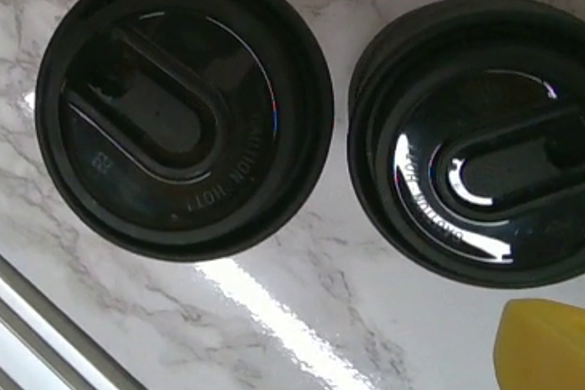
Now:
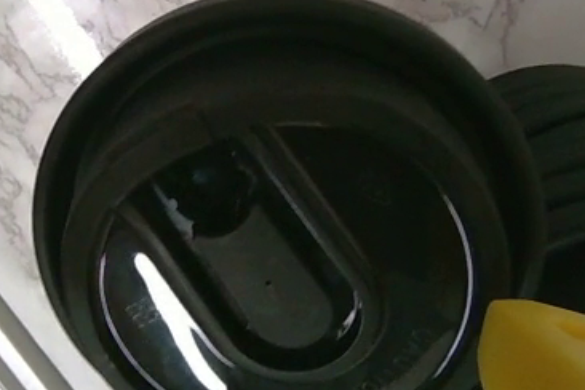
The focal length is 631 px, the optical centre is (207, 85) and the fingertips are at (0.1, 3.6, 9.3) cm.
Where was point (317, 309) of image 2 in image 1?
[190, 120]
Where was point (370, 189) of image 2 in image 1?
[192, 41]
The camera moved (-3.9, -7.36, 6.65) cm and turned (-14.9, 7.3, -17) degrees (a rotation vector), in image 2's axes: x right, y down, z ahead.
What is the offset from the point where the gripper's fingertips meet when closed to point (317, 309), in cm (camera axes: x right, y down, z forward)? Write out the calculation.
Same point in image 1: (190, 120)
Lens distortion: small
Corrected for the turn = (190, 120) rotated by (14.9, -7.3, 17) degrees = (123, -63)
Disparity in y = -63 − 309 = -372 px
Pixels from centre = -63 − 85 = -148 px
Depth = (focal length × move down − pixels from centre × move ahead) ÷ disparity = (631 × (-7.36) − (-148) × 6.65) ÷ (-372) = (-4644.16 − (-984.2)) ÷ (-372) = -3659.96 ÷ (-372) = 9.8 cm
Right of the camera = (x − centre x) × depth ÷ focal length = (317 − 207) × 9.8 ÷ 631 = 1.7 cm
Down from the camera = (y − centre y) × depth ÷ focal length = (309 − 85) × 9.8 ÷ 631 = 3.5 cm
From the fingertips = (right, down, depth) − fingertips = (1.7, 3.5, 9.8) − (0.1, 3.6, 9.3) = (1.6, -0.1, 0.5) cm
Between the fingers? maybe
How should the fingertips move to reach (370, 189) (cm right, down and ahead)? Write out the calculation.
Same point in image 1: (192, 41)
Lens distortion: small
Corrected for the turn = (192, 41) rotated by (14.9, -7.3, 17) degrees = (148, -145)
Disparity in y = -145 − 189 = -334 px
Pixels from centre = -145 − 85 = -230 px
Depth = (focal length × move down − pixels from centre × move ahead) ÷ disparity = (631 × (-7.36) − (-230) × 6.65) ÷ (-334) = (-4644.16 − (-1529.5)) ÷ (-334) = -3114.66 ÷ (-334) = 9.3 cm
Right of the camera = (x − centre x) × depth ÷ focal length = (370 − 207) × 9.3 ÷ 631 = 2.4 cm
Down from the camera = (y − centre y) × depth ÷ focal length = (189 − 85) × 9.3 ÷ 631 = 1.5 cm
From the fingertips = (right, down, depth) − fingertips = (2.4, 1.5, 9.3) − (0.1, 3.6, 9.3) = (2.3, -2.1, 0.0) cm
Between the fingers? no
